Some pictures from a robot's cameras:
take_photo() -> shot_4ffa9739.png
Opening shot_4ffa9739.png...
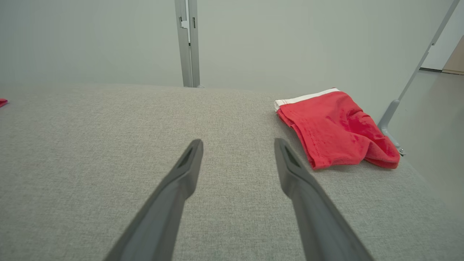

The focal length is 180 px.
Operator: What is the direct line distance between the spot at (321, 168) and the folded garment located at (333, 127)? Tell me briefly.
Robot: Close to 61 mm.
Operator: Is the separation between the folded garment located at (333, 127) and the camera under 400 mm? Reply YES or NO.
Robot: YES
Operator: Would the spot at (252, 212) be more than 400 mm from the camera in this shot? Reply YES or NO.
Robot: NO
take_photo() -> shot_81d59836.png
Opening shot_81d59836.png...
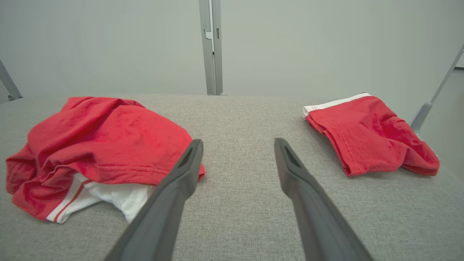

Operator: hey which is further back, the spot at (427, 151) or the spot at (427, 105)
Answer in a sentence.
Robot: The spot at (427, 105) is further.
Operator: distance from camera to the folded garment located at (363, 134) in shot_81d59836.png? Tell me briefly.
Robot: 243 mm.
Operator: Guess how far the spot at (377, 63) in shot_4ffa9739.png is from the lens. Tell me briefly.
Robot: Maybe 742 mm.
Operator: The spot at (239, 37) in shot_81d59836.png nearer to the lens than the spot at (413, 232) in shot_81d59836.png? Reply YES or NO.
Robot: NO
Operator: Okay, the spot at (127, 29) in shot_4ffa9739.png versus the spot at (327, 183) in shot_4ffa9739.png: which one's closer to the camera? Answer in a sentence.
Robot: The spot at (327, 183) in shot_4ffa9739.png sits closer.
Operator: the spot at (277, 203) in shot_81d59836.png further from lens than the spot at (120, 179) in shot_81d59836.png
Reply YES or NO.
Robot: YES
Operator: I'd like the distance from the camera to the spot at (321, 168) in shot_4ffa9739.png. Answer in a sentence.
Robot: Its depth is about 243 mm.
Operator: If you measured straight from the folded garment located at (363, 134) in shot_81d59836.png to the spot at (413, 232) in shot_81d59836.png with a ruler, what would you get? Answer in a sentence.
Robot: They're about 123 mm apart.
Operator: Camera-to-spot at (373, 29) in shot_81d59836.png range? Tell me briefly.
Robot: Estimated at 640 mm.
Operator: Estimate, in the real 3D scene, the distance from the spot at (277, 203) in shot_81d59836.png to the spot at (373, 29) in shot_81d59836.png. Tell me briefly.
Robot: About 795 mm, straight-line.
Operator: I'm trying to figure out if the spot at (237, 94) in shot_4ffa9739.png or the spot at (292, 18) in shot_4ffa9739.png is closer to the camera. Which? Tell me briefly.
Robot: The spot at (237, 94) in shot_4ffa9739.png.
